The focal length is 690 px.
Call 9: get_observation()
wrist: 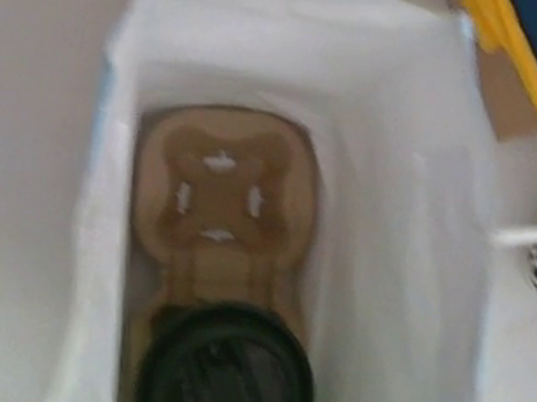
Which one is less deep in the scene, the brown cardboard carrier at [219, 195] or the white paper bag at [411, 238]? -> white paper bag
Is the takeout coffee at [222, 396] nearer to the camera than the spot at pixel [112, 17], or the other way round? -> takeout coffee at [222, 396]
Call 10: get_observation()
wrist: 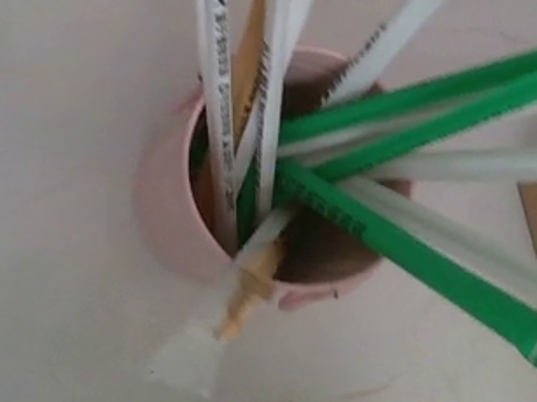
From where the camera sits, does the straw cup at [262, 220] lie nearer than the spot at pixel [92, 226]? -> Yes.
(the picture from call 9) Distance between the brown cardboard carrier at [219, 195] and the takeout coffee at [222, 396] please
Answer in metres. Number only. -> 0.161
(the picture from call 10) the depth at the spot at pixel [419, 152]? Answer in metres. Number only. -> 0.260
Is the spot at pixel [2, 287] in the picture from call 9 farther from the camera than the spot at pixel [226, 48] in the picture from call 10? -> Yes.
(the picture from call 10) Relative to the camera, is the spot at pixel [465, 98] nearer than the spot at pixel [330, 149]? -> Yes.
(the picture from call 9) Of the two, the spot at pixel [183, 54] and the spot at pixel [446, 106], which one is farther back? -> spot at pixel [183, 54]
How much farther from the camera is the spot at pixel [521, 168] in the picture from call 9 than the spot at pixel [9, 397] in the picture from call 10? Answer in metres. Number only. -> 0.198
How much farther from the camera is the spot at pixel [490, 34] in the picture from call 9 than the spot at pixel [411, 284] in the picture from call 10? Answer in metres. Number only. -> 0.078
